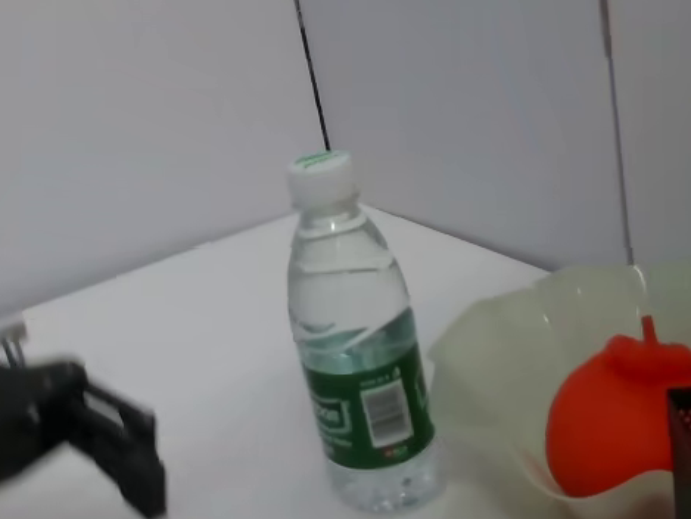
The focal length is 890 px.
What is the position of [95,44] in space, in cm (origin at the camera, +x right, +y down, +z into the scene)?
(-23.3, -20.0, 82.0)

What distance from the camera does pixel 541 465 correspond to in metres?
0.433

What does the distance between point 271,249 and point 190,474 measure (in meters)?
0.360

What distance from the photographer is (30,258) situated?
854mm

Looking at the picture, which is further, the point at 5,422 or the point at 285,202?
the point at 285,202

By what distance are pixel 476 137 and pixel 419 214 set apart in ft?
0.462

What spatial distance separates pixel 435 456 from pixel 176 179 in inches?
20.17

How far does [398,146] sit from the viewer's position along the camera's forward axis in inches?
32.44

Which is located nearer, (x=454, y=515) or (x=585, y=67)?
(x=454, y=515)

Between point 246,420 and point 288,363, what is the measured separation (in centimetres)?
7.2

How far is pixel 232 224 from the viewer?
928 mm

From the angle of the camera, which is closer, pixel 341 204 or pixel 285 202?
pixel 341 204

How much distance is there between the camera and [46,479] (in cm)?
55.4

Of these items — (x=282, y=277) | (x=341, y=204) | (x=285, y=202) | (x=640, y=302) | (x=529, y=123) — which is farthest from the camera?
(x=285, y=202)

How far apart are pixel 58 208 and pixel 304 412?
0.405 metres

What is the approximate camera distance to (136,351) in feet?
2.309

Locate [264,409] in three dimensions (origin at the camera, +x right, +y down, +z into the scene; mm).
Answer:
(-53, 97, 581)

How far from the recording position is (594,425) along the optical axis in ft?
1.297

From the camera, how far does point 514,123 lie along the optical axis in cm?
66.5

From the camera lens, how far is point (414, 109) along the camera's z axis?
2.552 ft

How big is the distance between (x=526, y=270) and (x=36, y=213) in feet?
1.517

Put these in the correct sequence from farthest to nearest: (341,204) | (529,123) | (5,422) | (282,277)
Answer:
(282,277) > (529,123) > (341,204) > (5,422)

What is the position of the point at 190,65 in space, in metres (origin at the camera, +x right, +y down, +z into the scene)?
(-0.151, -0.189, 0.862)
